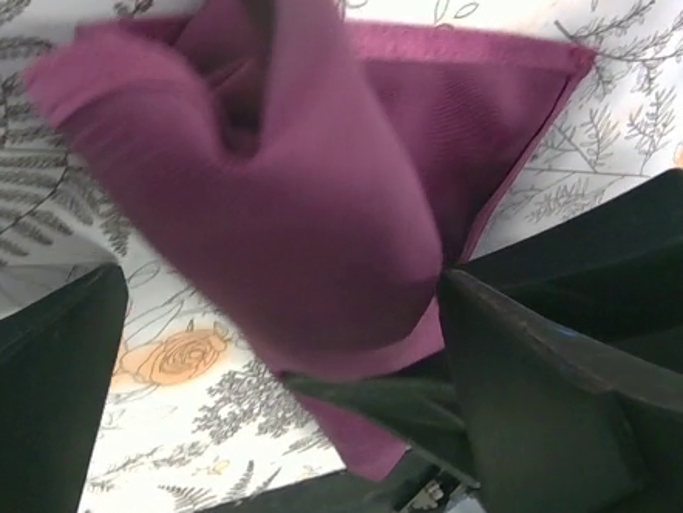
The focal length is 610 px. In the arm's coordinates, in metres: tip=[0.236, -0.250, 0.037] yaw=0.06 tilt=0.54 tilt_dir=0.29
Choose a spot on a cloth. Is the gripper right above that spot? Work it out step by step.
Cloth: pixel (308, 161)
Going straight down, the gripper lands at: (242, 232)
Error right in the picture ≈ 0.002 m
Error up in the picture ≈ 0.044 m
Picture right, in the arm's axes = (cos(yaw), sin(yaw)) = (cos(0.06), sin(0.06)) = (0.998, 0.060)
Picture up, in the arm's axes = (-sin(yaw), cos(yaw)) = (-0.060, 0.998)
Move = error right * picture right + error up * picture up = 0.002 * (0.998, 0.060) + 0.044 * (-0.060, 0.998) = (-0.001, 0.044) m
New position = tip + move = (0.236, -0.250) + (-0.001, 0.044) = (0.235, -0.206) m
Length of the move = sqrt((-0.001)^2 + 0.044^2) = 0.044 m
Lined up (within 0.02 m)? 0.044 >= 0.02, so no
